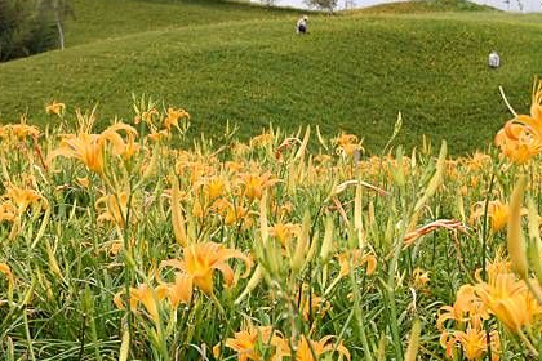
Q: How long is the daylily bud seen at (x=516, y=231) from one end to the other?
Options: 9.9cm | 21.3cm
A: 9.9cm
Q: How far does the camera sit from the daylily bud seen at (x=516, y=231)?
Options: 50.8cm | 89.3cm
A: 89.3cm
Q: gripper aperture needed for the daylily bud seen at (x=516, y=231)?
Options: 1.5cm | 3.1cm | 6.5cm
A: 1.5cm
